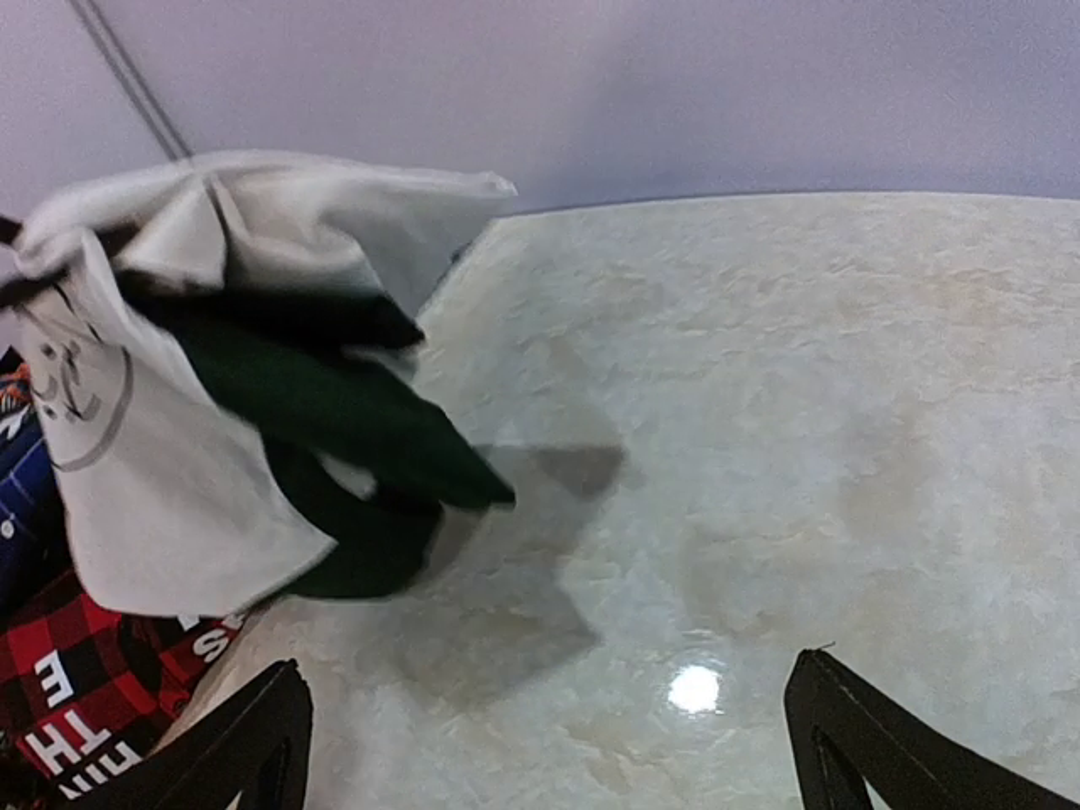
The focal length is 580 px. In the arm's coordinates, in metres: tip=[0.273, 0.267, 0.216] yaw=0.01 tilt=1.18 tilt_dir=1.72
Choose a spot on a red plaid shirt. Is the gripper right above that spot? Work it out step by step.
Red plaid shirt: pixel (95, 679)
Where the gripper would land: (683, 771)
Error right in the image ≈ -0.369 m
Error up in the image ≈ 0.027 m
Image right, in the arm's axes = (cos(yaw), sin(yaw)) = (cos(0.01), sin(0.01)) = (1.000, 0.010)
Image up, in the arm's axes = (-sin(yaw), cos(yaw)) = (-0.010, 1.000)
Move = error right × image right + error up × image up = -0.369 × (1.000, 0.010) + 0.027 × (-0.010, 1.000) = (-0.369, 0.023) m
Goal = tip + move = (0.273, 0.267) + (-0.369, 0.023) = (-0.096, 0.290) m
Distance to move = √((-0.369)² + 0.023²) = 0.370 m
Lined up (within 0.02 m)? 0.370 ≥ 0.02, so no
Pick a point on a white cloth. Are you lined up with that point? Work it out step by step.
White cloth: pixel (181, 522)
Where the gripper would land: (683, 771)
Error right in the image ≈ -0.156 m
Error up in the image ≈ 0.073 m
Image right, in the arm's axes = (cos(yaw), sin(yaw)) = (cos(0.01), sin(0.01)) = (1.000, 0.010)
Image up, in the arm's axes = (-sin(yaw), cos(yaw)) = (-0.010, 1.000)
Move = error right × image right + error up × image up = -0.156 × (1.000, 0.010) + 0.073 × (-0.010, 1.000) = (-0.157, 0.071) m
Goal = tip + move = (0.273, 0.267) + (-0.157, 0.071) = (0.116, 0.338) m
Distance to move = √((-0.157)² + 0.071²) = 0.172 m
Lined up (within 0.02 m)? 0.172 ≥ 0.02, so no
